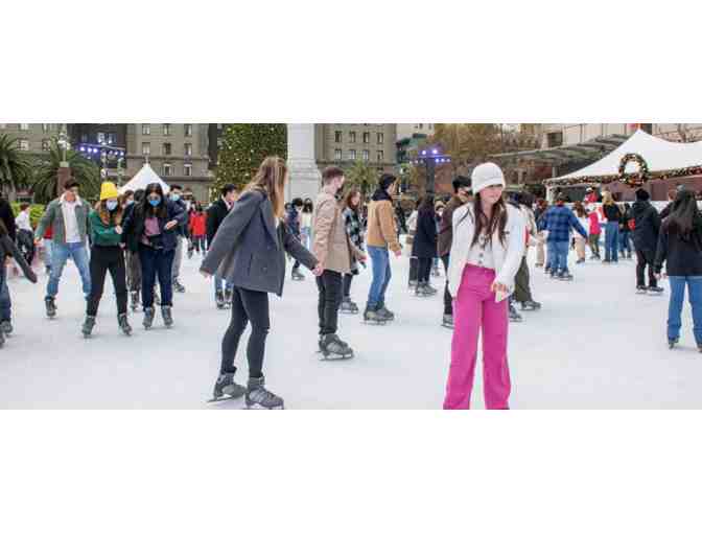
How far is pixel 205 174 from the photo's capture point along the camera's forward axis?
52.1m

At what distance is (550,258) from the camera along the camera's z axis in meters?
13.1

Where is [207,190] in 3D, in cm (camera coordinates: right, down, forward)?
(-971, -512, 4847)

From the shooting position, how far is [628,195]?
26.1 m

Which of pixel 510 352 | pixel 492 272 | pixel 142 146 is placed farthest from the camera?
pixel 142 146

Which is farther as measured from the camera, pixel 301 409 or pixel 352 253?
pixel 352 253

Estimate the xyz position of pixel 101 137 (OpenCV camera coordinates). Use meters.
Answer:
(-10.44, -5.41, 30.06)

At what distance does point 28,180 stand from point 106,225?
42.7 m

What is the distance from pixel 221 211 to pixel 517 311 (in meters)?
3.69

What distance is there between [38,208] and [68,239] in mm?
16507

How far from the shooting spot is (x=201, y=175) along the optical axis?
171ft

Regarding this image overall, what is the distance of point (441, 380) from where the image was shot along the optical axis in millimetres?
5113

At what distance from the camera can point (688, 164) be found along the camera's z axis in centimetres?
1923

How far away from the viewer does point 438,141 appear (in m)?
56.5

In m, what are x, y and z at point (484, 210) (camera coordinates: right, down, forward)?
(0.73, -0.30, 3.91)

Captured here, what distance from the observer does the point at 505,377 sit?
3979 mm

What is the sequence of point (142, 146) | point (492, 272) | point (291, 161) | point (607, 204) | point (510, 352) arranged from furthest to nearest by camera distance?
point (142, 146)
point (291, 161)
point (607, 204)
point (510, 352)
point (492, 272)

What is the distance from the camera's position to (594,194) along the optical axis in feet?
69.2

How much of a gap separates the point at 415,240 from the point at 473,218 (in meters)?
6.33

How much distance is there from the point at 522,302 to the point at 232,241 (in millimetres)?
5427

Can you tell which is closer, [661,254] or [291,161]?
[661,254]

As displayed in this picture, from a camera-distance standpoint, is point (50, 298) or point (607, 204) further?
point (607, 204)

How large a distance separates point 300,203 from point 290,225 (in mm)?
1657
